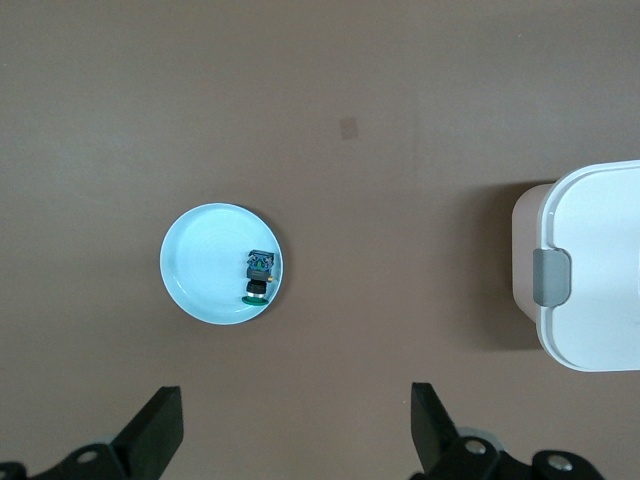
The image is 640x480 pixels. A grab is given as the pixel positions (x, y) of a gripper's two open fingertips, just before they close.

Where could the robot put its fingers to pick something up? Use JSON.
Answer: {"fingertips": [[241, 289], [262, 317]]}

